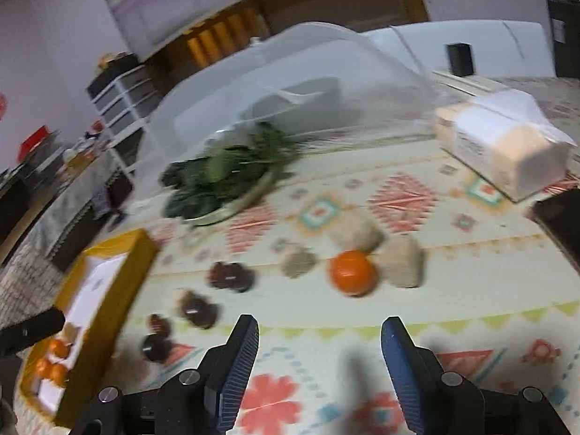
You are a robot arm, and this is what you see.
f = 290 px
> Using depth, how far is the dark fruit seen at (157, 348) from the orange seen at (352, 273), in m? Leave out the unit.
0.197
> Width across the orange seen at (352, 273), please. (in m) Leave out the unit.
0.032
